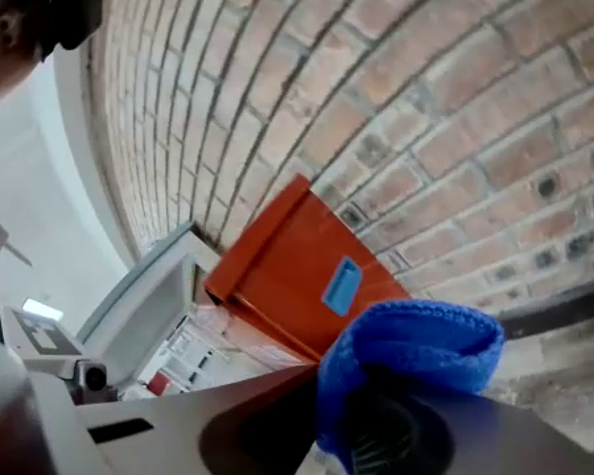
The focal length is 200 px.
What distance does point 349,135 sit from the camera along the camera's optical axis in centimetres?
26.5

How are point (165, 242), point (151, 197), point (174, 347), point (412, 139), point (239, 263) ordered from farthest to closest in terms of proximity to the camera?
point (174, 347) → point (151, 197) → point (165, 242) → point (412, 139) → point (239, 263)

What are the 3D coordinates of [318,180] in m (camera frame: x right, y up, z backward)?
(0.035, 0.097, -0.333)

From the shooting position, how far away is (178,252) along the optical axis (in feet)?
1.916

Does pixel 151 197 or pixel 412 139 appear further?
pixel 151 197

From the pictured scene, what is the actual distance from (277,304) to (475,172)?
0.961 ft

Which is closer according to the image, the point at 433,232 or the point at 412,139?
the point at 412,139

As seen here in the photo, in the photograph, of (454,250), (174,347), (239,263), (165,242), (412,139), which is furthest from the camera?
(174,347)

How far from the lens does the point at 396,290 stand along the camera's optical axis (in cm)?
28.5

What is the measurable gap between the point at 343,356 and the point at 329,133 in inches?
11.40

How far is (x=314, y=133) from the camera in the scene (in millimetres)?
289

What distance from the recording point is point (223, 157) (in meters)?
0.411

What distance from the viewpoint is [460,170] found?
207mm

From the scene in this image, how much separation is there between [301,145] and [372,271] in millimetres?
225

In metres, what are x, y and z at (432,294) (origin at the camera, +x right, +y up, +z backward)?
(0.276, -0.113, -0.339)

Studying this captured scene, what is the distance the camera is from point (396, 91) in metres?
0.201

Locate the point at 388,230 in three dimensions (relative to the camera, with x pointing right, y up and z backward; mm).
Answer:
(154, 15, -316)

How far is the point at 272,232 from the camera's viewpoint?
216mm

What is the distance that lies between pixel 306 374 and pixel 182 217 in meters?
0.715

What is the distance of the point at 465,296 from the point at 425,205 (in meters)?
0.217

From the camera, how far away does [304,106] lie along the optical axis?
0.892 feet

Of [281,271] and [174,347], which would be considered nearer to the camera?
[281,271]

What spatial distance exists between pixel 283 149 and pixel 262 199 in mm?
127
